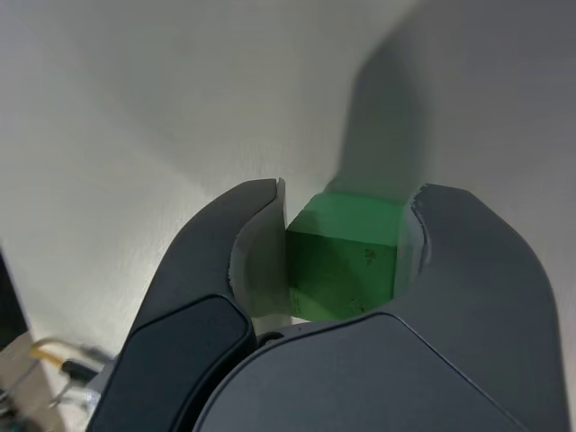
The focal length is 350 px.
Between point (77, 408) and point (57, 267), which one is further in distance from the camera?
point (77, 408)

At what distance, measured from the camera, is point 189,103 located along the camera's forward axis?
0.567ft

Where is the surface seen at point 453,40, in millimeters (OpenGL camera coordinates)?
(58, 62, -121)

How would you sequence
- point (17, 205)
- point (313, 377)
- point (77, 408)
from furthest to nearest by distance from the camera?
1. point (77, 408)
2. point (17, 205)
3. point (313, 377)

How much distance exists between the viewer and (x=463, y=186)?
0.140 meters

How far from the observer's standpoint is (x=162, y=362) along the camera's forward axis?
0.205ft

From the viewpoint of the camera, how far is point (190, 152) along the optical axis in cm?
18.5

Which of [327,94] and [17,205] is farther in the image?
[17,205]

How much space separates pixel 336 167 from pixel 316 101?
0.099 ft

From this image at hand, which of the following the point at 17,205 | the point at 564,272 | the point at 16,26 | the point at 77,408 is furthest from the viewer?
the point at 77,408

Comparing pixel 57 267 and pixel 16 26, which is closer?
pixel 16 26

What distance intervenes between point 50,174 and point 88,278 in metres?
0.085

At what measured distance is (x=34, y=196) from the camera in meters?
0.255

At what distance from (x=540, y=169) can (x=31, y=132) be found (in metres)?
0.281

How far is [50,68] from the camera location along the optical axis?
7.79 inches

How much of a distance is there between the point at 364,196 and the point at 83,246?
0.698 ft

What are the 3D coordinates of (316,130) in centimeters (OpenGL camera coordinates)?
(1.4, 3.7, -15.4)

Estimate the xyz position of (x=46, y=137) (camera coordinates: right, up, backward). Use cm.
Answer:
(-15.4, 5.1, -22.3)

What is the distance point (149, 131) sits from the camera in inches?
7.47

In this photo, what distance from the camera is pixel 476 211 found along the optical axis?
84 millimetres

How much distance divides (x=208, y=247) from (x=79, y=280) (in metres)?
0.247

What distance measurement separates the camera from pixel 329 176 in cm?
16.1

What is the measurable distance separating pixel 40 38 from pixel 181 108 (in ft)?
0.309
